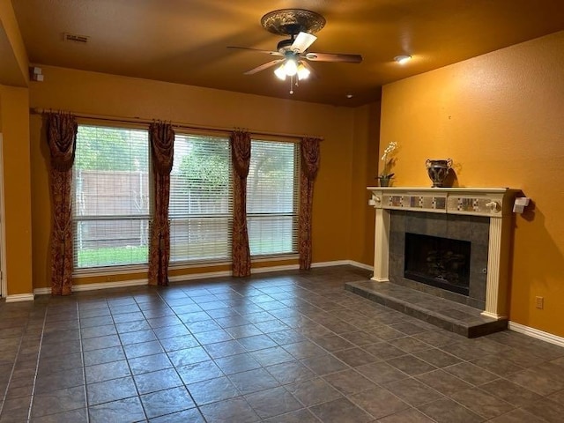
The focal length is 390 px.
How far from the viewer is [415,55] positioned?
424 cm

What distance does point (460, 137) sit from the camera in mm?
4449

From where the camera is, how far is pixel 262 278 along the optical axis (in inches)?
237

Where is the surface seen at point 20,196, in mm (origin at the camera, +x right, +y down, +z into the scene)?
(-3047, -180, 4574)

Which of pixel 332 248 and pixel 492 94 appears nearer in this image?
pixel 492 94

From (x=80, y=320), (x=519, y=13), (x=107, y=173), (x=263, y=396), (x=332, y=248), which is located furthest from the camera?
(x=332, y=248)

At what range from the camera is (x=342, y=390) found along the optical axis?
2.71m

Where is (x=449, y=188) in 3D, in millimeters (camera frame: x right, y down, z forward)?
(1874, -261, 4379)

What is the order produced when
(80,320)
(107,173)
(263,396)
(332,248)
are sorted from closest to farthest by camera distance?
1. (263,396)
2. (80,320)
3. (107,173)
4. (332,248)

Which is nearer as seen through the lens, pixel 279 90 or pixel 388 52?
pixel 388 52

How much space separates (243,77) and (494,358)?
13.9 ft

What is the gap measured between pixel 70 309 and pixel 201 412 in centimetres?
269

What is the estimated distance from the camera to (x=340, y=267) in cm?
693

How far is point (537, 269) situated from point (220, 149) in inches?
170

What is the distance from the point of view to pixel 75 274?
514 cm

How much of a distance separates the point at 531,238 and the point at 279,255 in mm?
3770

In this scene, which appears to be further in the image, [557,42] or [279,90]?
[279,90]

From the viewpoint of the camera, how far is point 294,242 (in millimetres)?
6742

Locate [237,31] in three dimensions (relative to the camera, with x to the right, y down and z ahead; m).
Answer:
(-0.41, -1.67, 3.63)

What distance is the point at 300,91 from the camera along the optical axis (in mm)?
5871

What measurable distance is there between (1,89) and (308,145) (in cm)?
419

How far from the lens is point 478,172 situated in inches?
168

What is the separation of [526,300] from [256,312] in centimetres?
275
